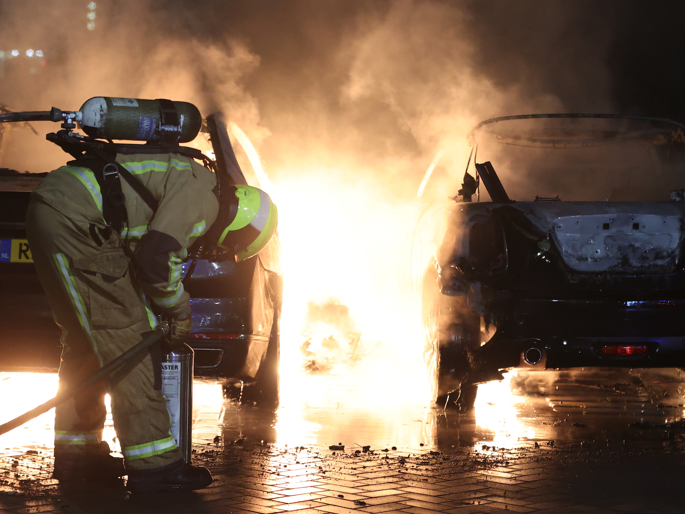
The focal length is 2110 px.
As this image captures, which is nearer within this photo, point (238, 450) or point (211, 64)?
point (238, 450)

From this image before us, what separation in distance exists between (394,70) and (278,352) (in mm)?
15781

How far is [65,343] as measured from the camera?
27.5 ft

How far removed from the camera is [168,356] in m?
8.23

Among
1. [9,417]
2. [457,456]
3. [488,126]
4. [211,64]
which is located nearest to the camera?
[457,456]

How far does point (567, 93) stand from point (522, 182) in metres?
18.4

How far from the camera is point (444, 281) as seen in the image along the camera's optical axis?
11348 mm

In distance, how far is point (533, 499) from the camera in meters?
7.66

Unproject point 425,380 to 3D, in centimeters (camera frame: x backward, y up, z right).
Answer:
(-1497, -88, 59)

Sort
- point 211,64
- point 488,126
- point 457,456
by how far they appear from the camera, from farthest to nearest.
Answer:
point 211,64, point 488,126, point 457,456

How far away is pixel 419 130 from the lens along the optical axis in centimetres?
2057

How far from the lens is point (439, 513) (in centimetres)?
721

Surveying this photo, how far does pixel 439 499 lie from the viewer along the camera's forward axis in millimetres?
7624

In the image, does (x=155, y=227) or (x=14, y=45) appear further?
(x=14, y=45)

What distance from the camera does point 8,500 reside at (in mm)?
7383

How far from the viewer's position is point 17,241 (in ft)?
32.6

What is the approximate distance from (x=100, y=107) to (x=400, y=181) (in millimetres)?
15996

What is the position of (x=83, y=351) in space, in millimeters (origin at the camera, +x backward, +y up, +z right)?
(-8306, -372, -1023)

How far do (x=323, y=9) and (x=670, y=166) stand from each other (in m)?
24.1

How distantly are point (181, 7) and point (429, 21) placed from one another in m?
3.34

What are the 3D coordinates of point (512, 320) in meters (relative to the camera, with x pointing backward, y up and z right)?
(-10.64, -0.32, 0.85)

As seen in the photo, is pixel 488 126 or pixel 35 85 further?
pixel 35 85

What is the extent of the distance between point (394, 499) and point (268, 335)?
11.9ft
